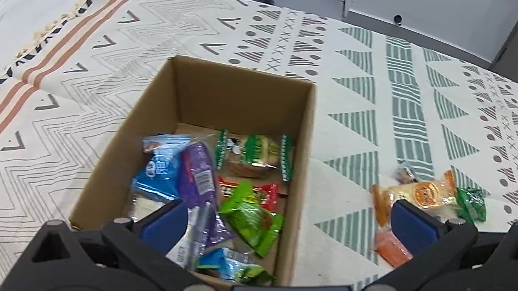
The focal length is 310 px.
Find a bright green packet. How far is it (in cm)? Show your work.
Pixel: (258, 227)
Opposite edges: (230, 195), (275, 240)
Span in the image = sqrt((275 - 230)^2 + (240 - 195)^2) = 64 px
Physical span ≈ 5.6 cm
Depth = focal length * physical span / span in the image = 310 * 5.6 / 64 = 27.1 cm
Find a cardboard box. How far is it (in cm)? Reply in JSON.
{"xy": [193, 93], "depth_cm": 31.9}
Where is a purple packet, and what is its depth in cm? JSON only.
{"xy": [198, 189], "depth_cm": 26.3}
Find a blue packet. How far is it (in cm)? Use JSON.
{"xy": [158, 180], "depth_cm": 25.2}
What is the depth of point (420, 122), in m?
0.44
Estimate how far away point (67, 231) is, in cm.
7.2
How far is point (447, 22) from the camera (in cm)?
142.9
